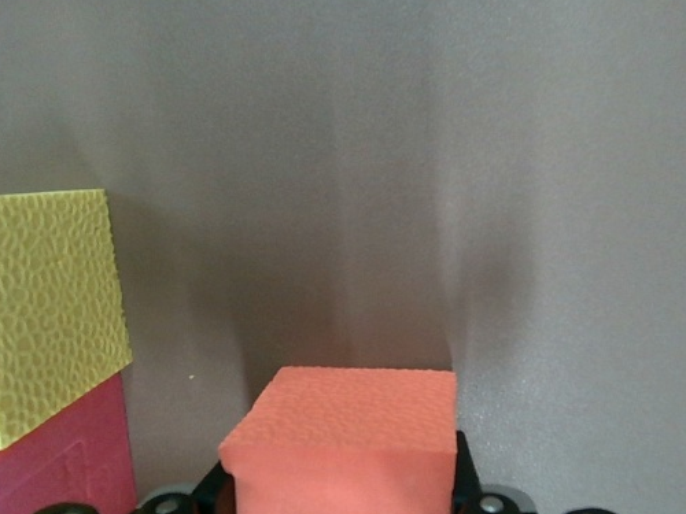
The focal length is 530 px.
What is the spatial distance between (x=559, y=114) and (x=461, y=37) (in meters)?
0.037

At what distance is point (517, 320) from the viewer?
16.8cm

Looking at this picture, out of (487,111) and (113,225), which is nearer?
(487,111)

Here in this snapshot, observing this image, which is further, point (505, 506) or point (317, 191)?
point (317, 191)

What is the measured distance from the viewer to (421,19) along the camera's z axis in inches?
6.19

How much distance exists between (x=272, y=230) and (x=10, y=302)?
0.239 ft

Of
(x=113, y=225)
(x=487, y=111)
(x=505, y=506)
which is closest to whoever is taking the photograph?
(x=505, y=506)

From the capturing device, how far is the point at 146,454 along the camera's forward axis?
193 millimetres

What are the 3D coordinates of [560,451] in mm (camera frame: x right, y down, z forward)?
(74, 66, 173)

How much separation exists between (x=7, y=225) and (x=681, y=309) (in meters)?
0.194

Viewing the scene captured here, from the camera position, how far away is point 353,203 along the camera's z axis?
169mm

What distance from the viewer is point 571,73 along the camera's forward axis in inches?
6.05

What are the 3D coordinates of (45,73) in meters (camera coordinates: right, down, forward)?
(-0.093, -0.057, 0.175)

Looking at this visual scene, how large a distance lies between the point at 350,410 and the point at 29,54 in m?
0.148

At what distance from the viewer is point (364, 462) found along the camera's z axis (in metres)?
0.124

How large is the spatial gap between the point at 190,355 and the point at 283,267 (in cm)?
4.6

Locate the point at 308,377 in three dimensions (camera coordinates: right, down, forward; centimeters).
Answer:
(-1.1, 3.8, 16.9)

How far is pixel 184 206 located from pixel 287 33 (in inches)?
2.47

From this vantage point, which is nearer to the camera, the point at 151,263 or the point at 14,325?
the point at 14,325

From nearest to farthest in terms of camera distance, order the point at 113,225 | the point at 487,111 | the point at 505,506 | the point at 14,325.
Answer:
1. the point at 505,506
2. the point at 14,325
3. the point at 487,111
4. the point at 113,225

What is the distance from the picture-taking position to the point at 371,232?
0.556ft

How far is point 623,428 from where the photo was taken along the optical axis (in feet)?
0.554

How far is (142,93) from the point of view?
17.2 cm
